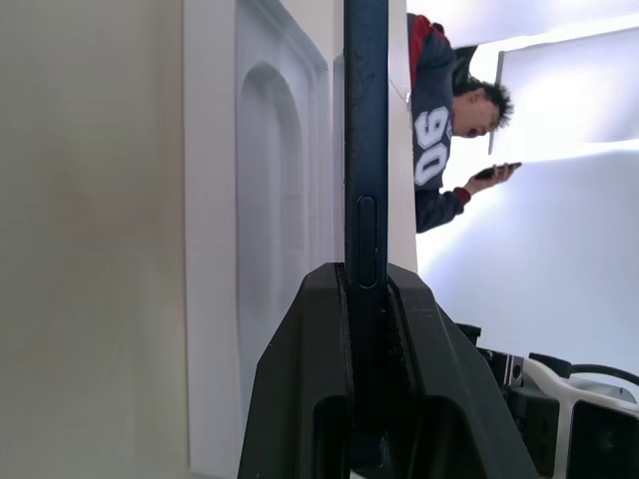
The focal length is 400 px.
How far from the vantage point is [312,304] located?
73 mm

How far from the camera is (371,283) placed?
75 mm

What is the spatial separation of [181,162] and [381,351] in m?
0.095

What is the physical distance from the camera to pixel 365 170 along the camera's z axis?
75 millimetres

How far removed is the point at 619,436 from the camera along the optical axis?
170 mm

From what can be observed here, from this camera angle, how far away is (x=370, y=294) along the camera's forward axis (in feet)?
0.245

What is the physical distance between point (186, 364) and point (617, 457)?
187 mm

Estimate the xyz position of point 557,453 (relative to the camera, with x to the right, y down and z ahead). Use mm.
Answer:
(108, 97, 177)

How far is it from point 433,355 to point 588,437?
0.169 metres

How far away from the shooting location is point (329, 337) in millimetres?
64

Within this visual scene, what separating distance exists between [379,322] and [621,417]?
6.59 inches

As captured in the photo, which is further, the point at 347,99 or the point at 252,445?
the point at 347,99

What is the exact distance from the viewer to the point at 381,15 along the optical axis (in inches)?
2.97

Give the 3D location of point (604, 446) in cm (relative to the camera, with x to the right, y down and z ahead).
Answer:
(12.6, 9.1, 17.2)

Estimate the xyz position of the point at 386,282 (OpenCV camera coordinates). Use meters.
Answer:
(0.013, 0.008, 0.076)

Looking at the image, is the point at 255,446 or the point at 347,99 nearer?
the point at 255,446

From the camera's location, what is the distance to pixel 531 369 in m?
0.203

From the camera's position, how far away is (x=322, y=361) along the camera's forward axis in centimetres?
6.0

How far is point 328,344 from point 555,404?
0.176 meters
